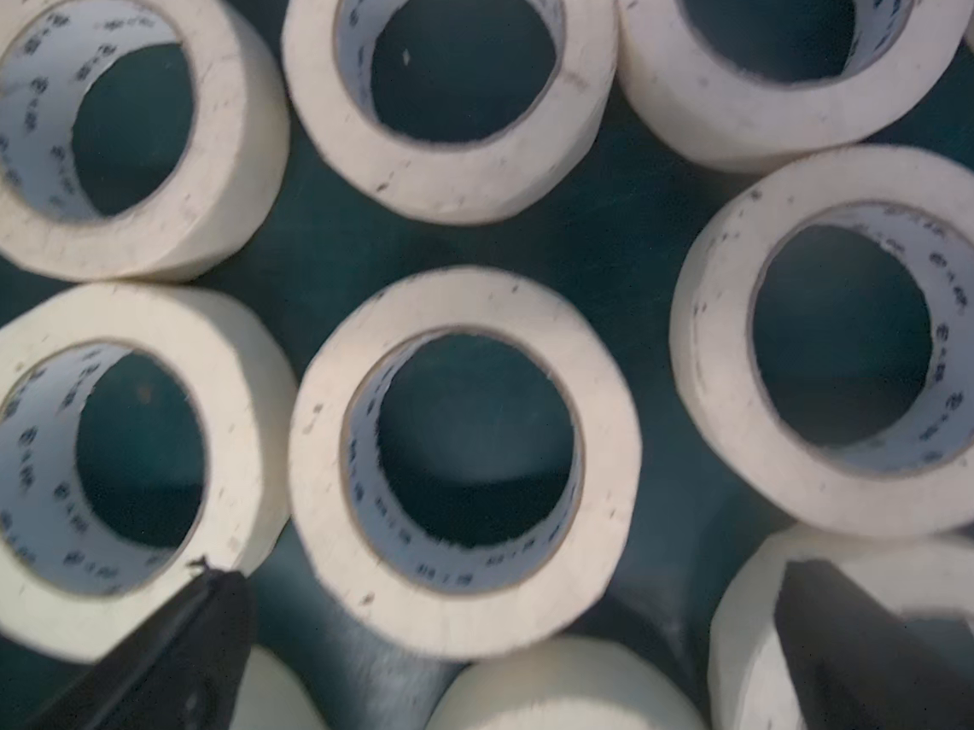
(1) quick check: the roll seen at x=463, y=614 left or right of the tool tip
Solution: left
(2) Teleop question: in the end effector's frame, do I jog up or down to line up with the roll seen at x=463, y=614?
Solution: down
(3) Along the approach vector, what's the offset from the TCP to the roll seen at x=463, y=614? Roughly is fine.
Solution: 6 cm
